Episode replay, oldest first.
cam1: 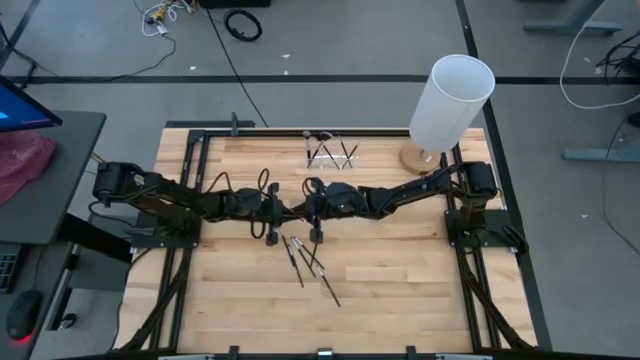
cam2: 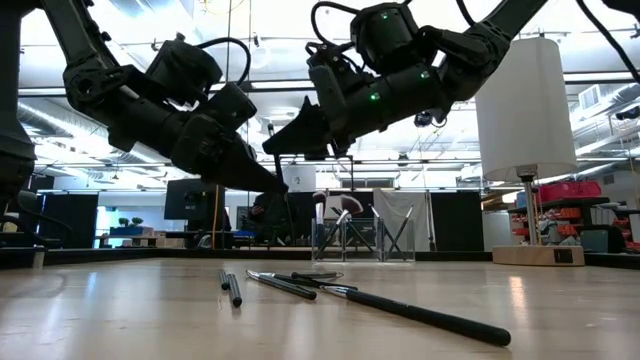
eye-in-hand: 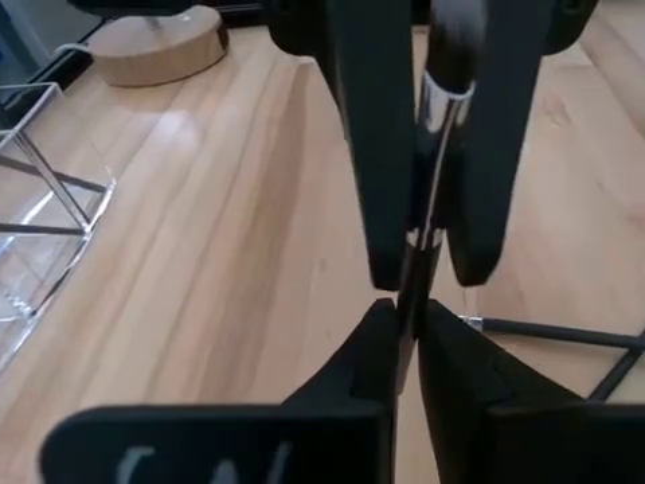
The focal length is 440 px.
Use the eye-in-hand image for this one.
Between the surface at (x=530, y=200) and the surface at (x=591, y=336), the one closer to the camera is the surface at (x=591, y=336).
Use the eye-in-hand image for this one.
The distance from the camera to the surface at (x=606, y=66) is 14 inches.
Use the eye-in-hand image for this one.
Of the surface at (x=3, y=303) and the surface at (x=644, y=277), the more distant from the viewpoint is the surface at (x=3, y=303).
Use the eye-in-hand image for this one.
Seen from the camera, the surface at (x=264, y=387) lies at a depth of 8 inches.
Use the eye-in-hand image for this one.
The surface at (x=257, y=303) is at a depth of 9 inches.
